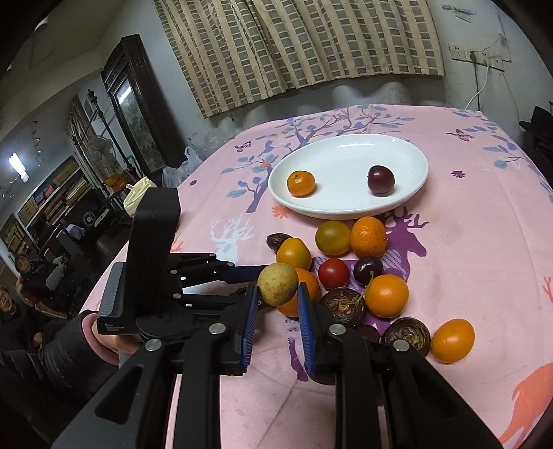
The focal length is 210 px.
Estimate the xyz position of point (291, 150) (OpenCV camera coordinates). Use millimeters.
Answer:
(32, -202, 480)

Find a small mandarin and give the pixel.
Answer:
[301, 183]

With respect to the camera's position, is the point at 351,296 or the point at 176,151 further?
the point at 176,151

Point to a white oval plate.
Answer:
[408,193]

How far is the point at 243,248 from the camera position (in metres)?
0.293

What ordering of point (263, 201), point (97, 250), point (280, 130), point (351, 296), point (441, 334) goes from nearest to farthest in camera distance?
point (441, 334)
point (351, 296)
point (263, 201)
point (280, 130)
point (97, 250)

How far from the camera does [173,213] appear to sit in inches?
4.34

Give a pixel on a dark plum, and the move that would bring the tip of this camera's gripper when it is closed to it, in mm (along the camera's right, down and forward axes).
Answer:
[380, 180], offset (132, -107, 117)

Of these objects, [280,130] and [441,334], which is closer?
[441,334]

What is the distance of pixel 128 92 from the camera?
107.7cm

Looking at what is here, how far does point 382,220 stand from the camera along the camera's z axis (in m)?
0.242

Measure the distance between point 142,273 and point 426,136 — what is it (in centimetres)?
52.9

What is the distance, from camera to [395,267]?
7.54 inches

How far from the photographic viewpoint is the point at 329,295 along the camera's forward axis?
6.92 inches

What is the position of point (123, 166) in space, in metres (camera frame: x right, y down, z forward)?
(-1.732, -0.770, 1.846)

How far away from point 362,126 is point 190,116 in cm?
140.0

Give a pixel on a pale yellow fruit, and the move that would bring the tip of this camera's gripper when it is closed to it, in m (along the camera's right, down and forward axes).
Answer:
(277, 284), offset (-0.001, -0.008, -0.008)

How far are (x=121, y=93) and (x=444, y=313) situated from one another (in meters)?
2.147

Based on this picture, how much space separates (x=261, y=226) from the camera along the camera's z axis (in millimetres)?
309

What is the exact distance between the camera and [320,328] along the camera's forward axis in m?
0.078

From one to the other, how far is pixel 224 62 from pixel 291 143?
940 mm

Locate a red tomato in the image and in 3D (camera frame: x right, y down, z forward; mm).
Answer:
(333, 273), at (51, 35, 191)
